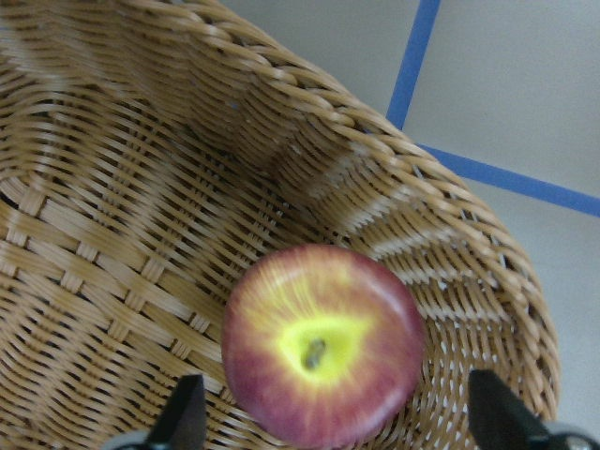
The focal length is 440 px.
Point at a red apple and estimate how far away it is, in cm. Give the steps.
Location: (323, 335)
Edge pixels: (222, 345), (423, 345)
Apparent span = 423 − 222 = 201 px
Real span ≈ 7.9 cm
Depth = focal length × real span ÷ apparent span = 440 × 7.9 ÷ 201 = 17.3 cm
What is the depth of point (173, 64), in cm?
17.2
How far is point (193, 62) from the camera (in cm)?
16.6
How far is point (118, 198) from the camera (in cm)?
20.9
